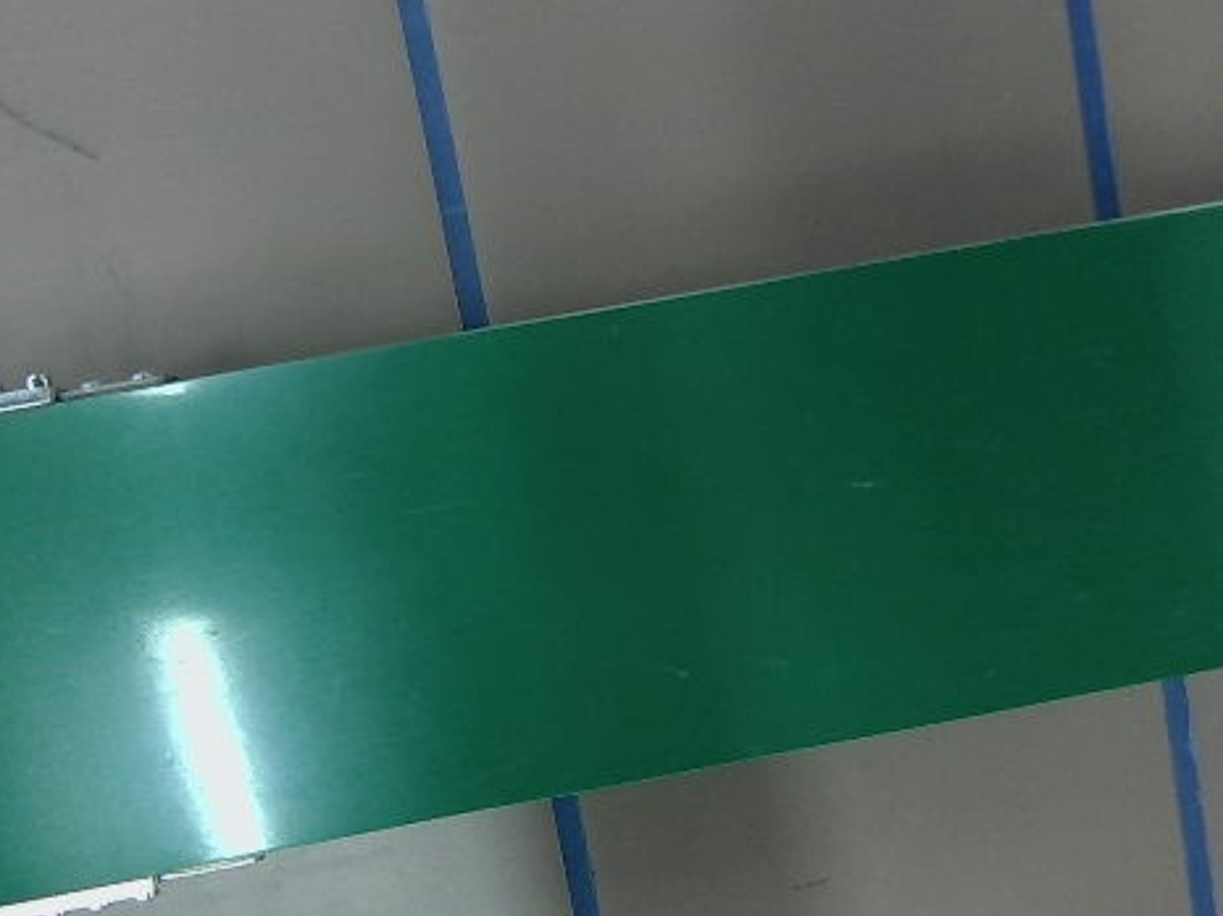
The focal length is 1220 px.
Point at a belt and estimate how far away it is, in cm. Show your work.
Position in the image: (616, 619)
Edges: (590, 315), (665, 775)
Size in pixels = sqrt((665 - 590)**2 + (775 - 315)**2) = 466 px
Physical size ~ 14.8 cm
Depth = focal length * physical size / size in pixels = 1220 * 14.8 / 466 = 38.7 cm
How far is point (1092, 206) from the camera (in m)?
0.458
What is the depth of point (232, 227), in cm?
43.8
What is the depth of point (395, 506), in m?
0.380
